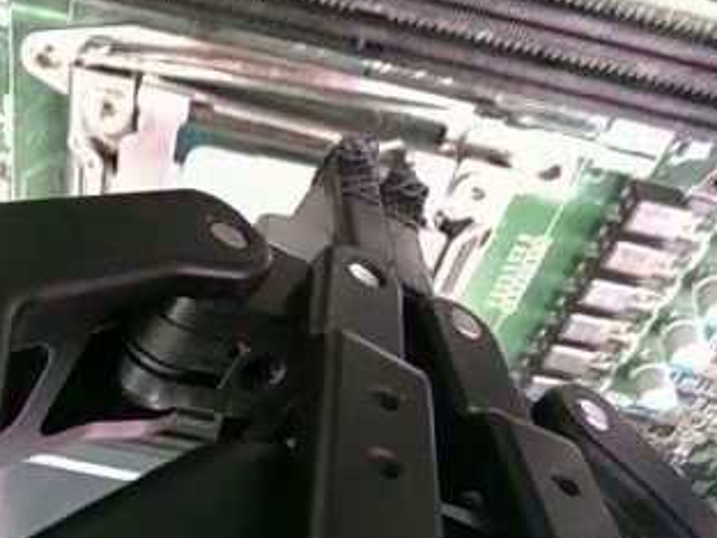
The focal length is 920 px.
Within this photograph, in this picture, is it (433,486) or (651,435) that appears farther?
(651,435)

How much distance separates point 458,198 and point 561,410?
62 millimetres

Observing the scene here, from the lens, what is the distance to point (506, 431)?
0.324 feet

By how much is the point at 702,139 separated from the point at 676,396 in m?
0.067

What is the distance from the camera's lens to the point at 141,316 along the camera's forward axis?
0.102m

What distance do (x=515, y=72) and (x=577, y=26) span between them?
0.012 meters

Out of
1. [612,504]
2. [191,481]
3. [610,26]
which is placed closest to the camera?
[191,481]

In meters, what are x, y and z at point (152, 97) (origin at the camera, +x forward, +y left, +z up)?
(0.159, 0.036, 0.030)

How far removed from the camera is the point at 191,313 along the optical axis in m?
0.105

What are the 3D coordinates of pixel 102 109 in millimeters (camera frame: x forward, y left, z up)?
(162, 46, 29)

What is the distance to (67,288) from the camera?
0.289ft

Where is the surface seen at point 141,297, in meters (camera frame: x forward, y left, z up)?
(0.098, 0.024, -0.003)

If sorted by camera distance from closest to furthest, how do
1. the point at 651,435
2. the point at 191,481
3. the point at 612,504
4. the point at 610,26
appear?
the point at 191,481 < the point at 612,504 < the point at 610,26 < the point at 651,435

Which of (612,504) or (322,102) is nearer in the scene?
(612,504)

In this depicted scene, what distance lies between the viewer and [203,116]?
0.539 ft

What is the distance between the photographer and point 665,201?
6.80 inches

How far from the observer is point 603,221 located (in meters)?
0.182

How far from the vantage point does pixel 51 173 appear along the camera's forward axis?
0.588 ft

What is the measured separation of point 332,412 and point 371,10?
0.088 meters

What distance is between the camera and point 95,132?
0.546 ft

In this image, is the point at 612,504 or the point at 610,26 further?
the point at 610,26

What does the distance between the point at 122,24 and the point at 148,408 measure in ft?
0.257
